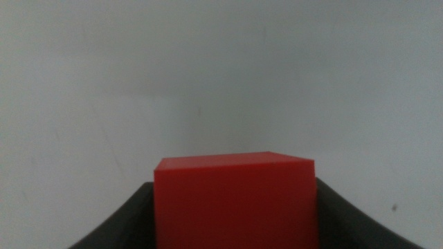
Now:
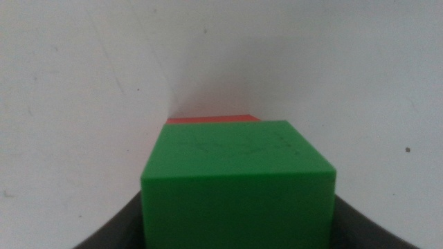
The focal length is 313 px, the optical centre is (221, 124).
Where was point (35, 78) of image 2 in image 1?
[35, 164]
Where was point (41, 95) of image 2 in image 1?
[39, 180]
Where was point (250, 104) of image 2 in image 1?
hidden
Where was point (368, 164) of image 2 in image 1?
hidden
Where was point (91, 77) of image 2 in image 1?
[89, 159]
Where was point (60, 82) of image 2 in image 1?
[59, 166]
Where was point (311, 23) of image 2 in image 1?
[289, 99]
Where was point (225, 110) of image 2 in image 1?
hidden
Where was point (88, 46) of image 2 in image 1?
[88, 131]
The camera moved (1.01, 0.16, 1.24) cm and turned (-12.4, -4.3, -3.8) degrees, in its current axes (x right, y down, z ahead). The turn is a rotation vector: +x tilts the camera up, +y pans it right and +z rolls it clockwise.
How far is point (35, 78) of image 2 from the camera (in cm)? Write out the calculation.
Match in image 1: (35, 164)
Lens distortion: small
Without the rotation = (35, 164) rotated by (12.4, 4.3, 3.8) degrees = (66, 85)
Disparity in x = 66 − 35 = 31 px
Pixels from centre = 66 − 221 = -155 px
Depth = (focal length × move right − pixels from centre × move ahead) ÷ disparity = (313 × 1.01 − (-155) × 1.24) ÷ 31 = (316.13 − (-192.2)) ÷ 31 = 508.33 ÷ 31 = 16.4 cm
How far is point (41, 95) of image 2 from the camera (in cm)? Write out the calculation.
Match in image 1: (39, 180)
Lens distortion: small
Without the rotation = (39, 180) rotated by (12.4, 4.3, 3.8) degrees = (70, 100)
Disparity in x = 70 − 41 = 29 px
Pixels from centre = 70 − 221 = -151 px
Depth = (focal length × move right − pixels from centre × move ahead) ÷ disparity = (313 × 1.01 − (-151) × 1.24) ÷ 29 = (316.13 − (-187.24)) ÷ 29 = 503.37 ÷ 29 = 17.4 cm
